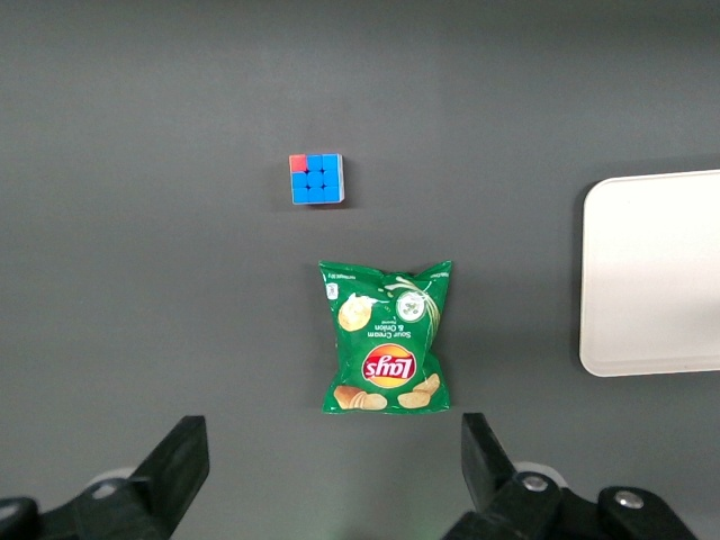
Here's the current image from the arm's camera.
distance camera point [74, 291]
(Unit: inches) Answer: It's about 22.9 inches away.
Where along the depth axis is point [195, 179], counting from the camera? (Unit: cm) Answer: 54.9 centimetres, roughly.
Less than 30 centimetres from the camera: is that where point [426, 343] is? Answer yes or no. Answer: no
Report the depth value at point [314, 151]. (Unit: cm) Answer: Close to 54.0 centimetres.
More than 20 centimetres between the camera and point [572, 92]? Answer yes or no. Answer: yes
